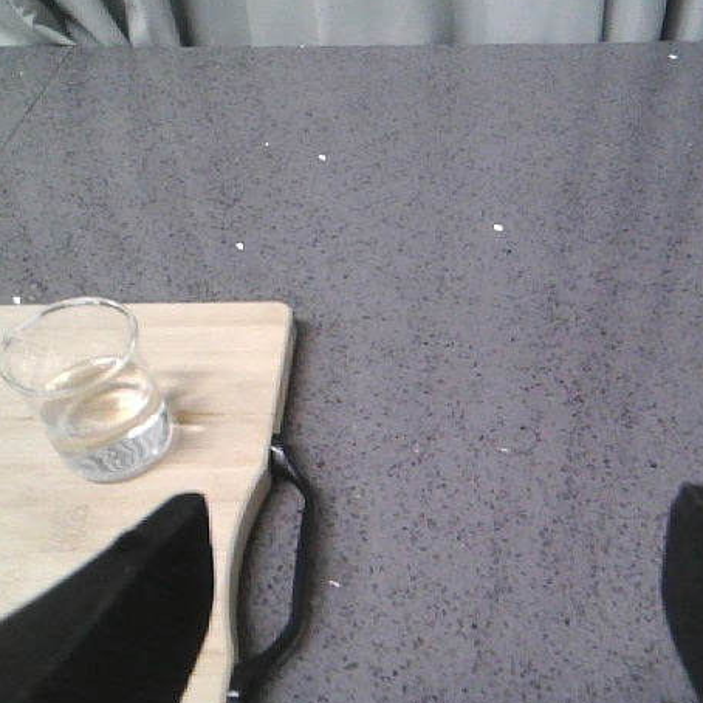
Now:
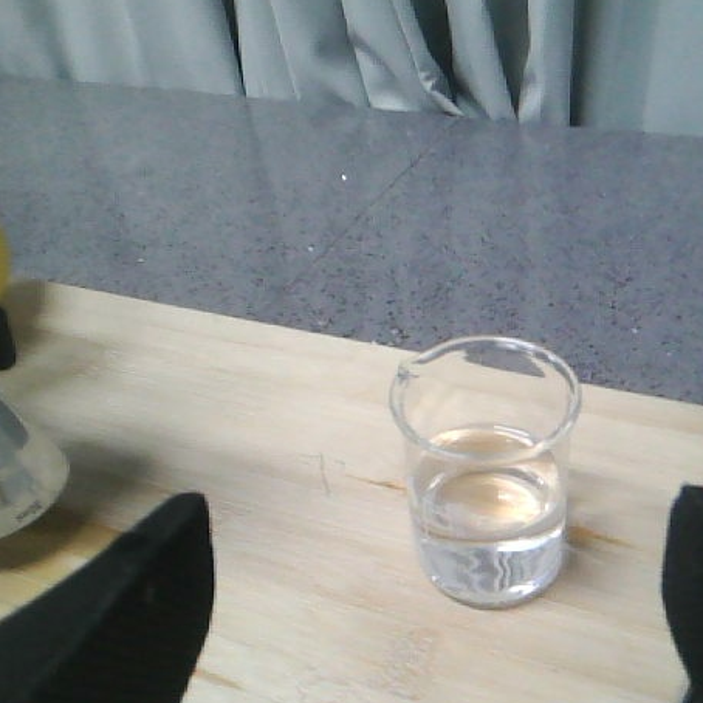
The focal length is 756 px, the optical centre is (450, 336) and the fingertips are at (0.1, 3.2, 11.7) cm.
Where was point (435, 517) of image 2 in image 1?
[71, 435]
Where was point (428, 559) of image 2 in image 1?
[74, 462]
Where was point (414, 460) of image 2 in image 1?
[36, 406]
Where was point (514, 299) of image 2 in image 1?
[139, 235]
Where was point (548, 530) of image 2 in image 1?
[149, 417]
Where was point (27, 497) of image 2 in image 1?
out of view
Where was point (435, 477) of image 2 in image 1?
[66, 407]
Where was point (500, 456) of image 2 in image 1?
[97, 380]
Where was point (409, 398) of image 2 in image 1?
[15, 361]
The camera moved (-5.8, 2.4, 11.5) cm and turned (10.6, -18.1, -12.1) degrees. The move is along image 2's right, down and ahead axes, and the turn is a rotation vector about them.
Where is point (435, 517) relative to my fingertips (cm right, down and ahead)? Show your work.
Match in image 1: (71, 435)
Lens distortion: small
With the camera's turn undone = (71, 435) rotated by (-10.6, 18.1, 12.1) degrees = (303, 511)
Shift in x = 303 - 435 = -132 px
Pixels from centre = 303 - 450 = -147 px
Depth = (focal length · move right - pixels from centre · move ahead) / shift = (756 · (-5.8) - (-147) · 11.5) / (-132) = (-4384.8 - (-1690.5)) / (-132) = -2694.3 / (-132) = 20.4 cm
Right of the camera = (x - centre x) · depth / focal length = (435 - 450) · 20.4 / 756 = -0.4 cm
Down from the camera = (y - centre y) · depth / focal length = (517 - 336) · 20.4 / 756 = 4.9 cm
Offset = (right, down, depth) - fingertips = (-0.4, 4.9, 20.4) - (0.1, 3.2, 11.7) = (-0.5, 1.7, 8.7) cm
Would closing now pinch that exact spot? no
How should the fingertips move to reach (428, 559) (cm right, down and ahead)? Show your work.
Match in image 1: (74, 462)
Lens distortion: small
With the camera's turn undone = (74, 462) rotated by (-10.6, 18.1, 12.1) degrees = (299, 537)
Shift in x = 299 - 428 = -129 px
Pixels from centre = 299 - 450 = -151 px
Depth = (focal length · move right - pixels from centre · move ahead) / shift = (756 · (-5.8) - (-151) · 11.5) / (-129) = (-4384.8 - (-1736.5)) / (-129) = -2648.3 / (-129) = 20.5 cm
Right of the camera = (x - centre x) · depth / focal length = (428 - 450) · 20.5 / 756 = -0.6 cm
Down from the camera = (y - centre y) · depth / focal length = (559 - 336) · 20.5 / 756 = 6.0 cm
Offset = (right, down, depth) - fingertips = (-0.6, 6.0, 20.5) - (0.1, 3.2, 11.7) = (-0.7, 2.8, 8.8) cm
Would closing now pinch that exact spot? no
